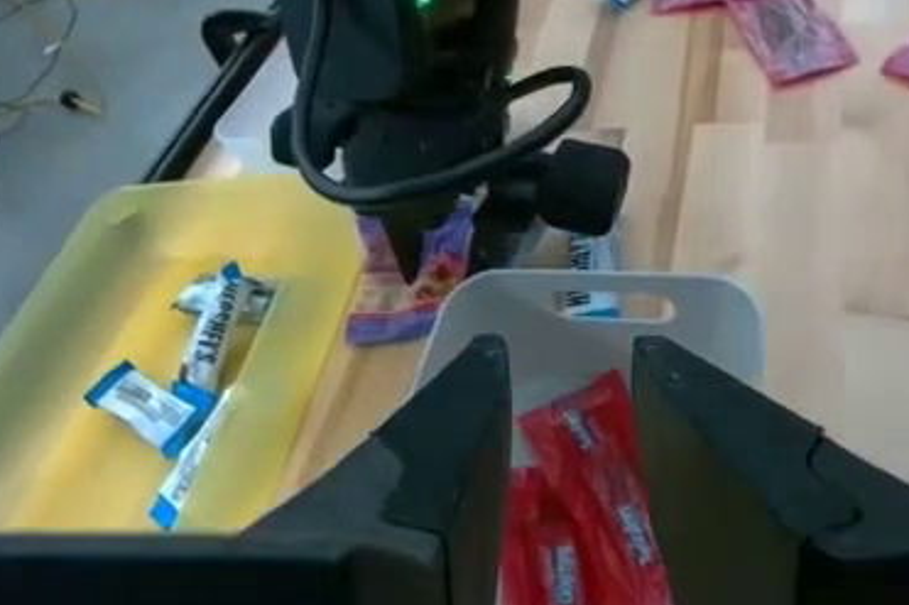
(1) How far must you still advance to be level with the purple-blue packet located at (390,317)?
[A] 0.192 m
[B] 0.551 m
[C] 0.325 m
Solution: [C]
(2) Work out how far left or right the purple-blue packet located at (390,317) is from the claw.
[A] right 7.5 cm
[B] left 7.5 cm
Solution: [B]
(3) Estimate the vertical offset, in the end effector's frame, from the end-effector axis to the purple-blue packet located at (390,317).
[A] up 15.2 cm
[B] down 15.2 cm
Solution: [B]
